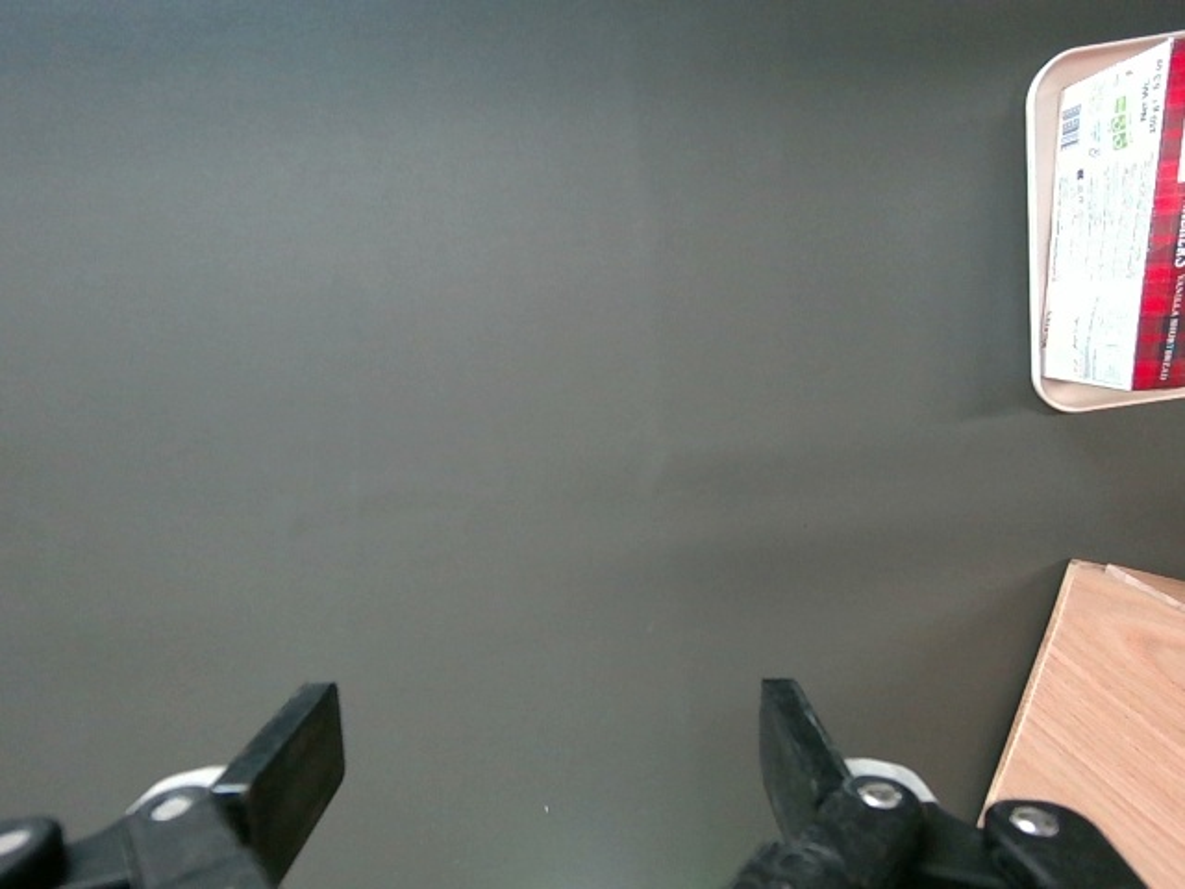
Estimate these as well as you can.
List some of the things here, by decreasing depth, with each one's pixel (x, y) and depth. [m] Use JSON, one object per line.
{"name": "light wooden box", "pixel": [1098, 728], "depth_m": 0.524}
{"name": "pale pink tray", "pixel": [1072, 65], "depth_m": 0.496}
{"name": "red and white box", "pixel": [1115, 299], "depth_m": 0.454}

